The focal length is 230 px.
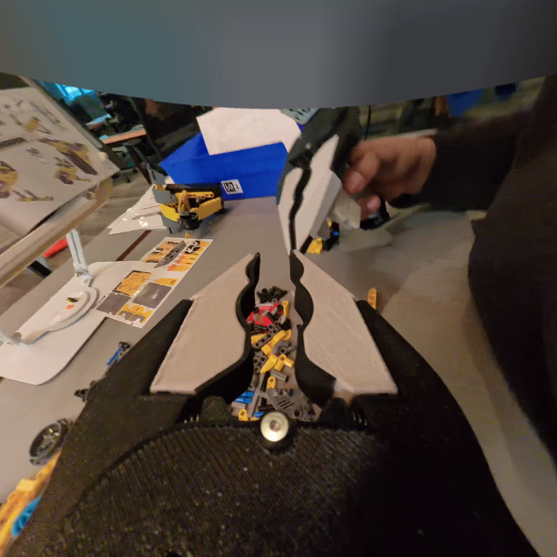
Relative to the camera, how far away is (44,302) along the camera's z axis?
0.431 meters

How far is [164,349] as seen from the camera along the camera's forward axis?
7.4 cm

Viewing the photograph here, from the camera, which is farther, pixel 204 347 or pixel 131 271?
pixel 131 271

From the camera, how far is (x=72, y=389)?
28.3 cm

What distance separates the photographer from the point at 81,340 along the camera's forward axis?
332 mm

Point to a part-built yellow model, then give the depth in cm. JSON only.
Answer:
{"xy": [186, 202], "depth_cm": 41.7}

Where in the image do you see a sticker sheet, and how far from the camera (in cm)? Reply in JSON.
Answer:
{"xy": [150, 286], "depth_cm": 38.2}

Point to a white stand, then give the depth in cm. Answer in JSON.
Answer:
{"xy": [43, 351], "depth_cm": 33.5}

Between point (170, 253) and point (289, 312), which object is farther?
point (170, 253)

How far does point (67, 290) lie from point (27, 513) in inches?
13.46

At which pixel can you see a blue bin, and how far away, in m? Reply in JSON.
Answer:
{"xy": [229, 168], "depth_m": 0.463}

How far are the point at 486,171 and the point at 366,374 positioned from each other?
311 mm

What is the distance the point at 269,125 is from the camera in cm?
54.6

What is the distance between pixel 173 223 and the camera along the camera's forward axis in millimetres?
463

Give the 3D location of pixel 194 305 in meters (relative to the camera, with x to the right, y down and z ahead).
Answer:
(-0.033, 0.011, 0.092)

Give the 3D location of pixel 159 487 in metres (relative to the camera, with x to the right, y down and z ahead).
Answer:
(-0.022, 0.039, 0.043)

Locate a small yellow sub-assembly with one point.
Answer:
(316, 244)

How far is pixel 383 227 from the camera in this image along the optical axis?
344 mm

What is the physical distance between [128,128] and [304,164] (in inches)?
100.00

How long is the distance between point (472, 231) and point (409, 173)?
128 millimetres

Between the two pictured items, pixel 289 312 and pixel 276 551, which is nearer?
pixel 276 551

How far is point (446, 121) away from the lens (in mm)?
2113
